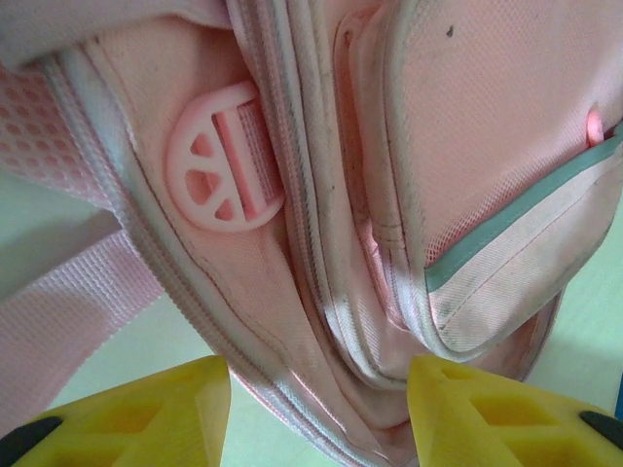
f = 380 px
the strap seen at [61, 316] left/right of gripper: left
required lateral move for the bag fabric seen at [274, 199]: left
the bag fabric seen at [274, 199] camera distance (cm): 9.1
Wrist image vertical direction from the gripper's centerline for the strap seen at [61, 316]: up
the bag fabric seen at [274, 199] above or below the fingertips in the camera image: above
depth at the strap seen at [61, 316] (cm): 9.8
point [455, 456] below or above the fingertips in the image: below
